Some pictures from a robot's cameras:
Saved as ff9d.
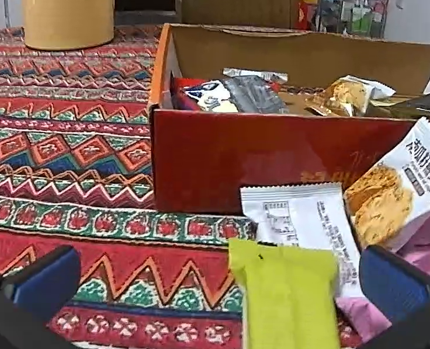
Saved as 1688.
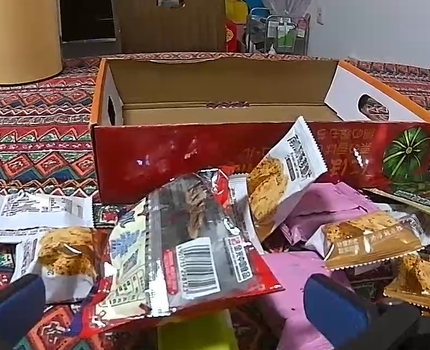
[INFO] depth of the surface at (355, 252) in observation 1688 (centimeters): 22.8
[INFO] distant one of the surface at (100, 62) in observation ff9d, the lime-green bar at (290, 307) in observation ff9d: surface at (100, 62) in observation ff9d
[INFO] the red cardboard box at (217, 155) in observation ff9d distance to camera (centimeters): 24.9
